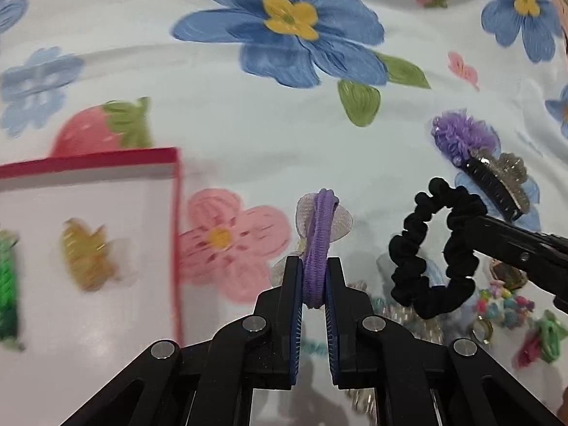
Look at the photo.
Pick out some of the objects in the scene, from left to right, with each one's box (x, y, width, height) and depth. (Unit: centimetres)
1. yellow hair claw clip: [61, 218, 56, 73], 13.1 cm
2. purple flower hair accessory: [431, 110, 67, 57], 30.1 cm
3. silver hair clip: [463, 149, 68, 72], 27.3 cm

